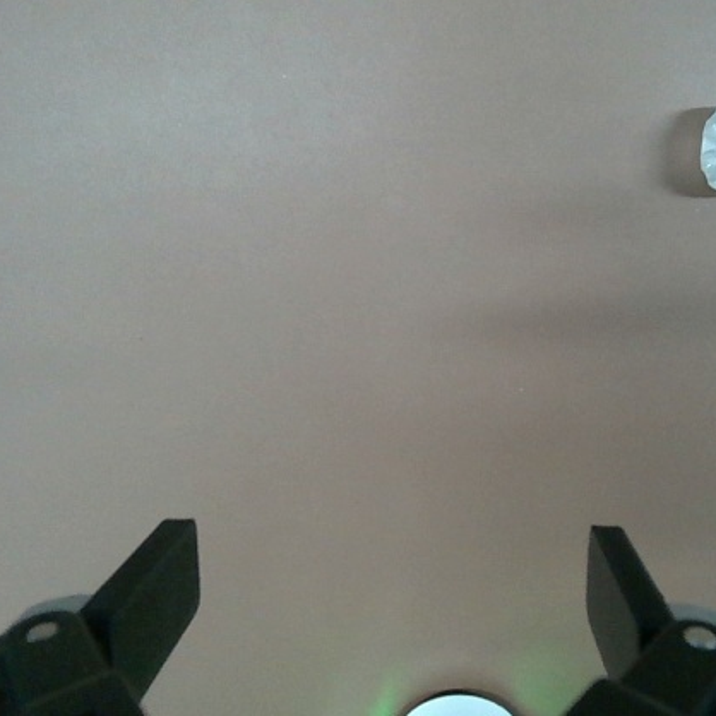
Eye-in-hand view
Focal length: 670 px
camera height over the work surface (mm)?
Roughly 593 millimetres.
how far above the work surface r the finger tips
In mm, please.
Roughly 449 millimetres.
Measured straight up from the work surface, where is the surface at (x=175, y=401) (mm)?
Roughly 0 millimetres.
